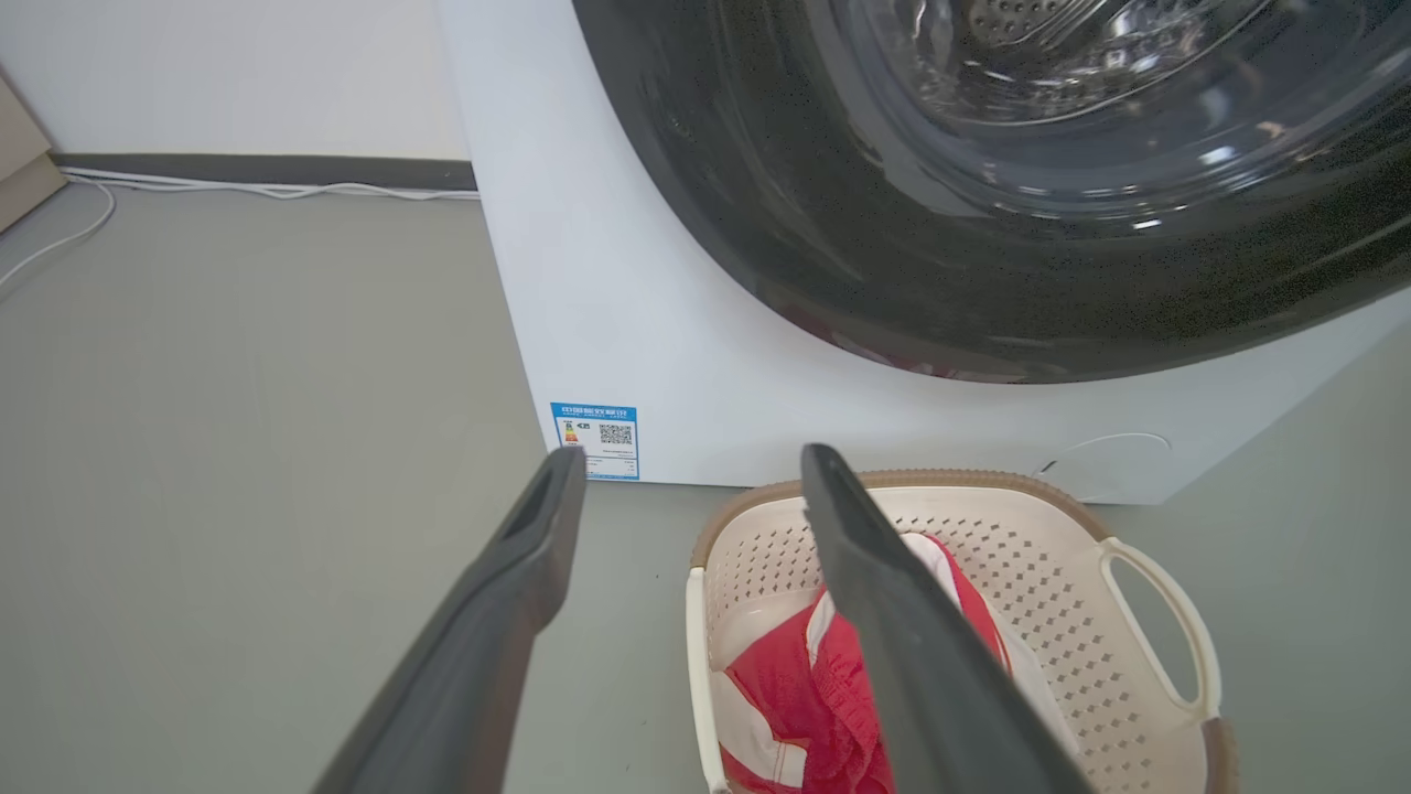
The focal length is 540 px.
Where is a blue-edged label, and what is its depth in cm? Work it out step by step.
Location: (595, 428)
Edge pixels: (559, 440), (636, 442)
Size in the image = √((636 - 559)² + (442 - 440)²) = 77 px
Real size ≈ 6.5 cm
Depth = focal length · real size / size in the image = 540 · 6.5 / 77 = 45.6 cm
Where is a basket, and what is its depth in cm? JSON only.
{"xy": [1036, 549], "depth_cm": 39.2}
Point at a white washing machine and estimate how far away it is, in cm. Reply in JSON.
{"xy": [962, 235], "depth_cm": 27.1}
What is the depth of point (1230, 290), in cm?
27.1
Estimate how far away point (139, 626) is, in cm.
41.7
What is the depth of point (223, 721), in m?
0.376
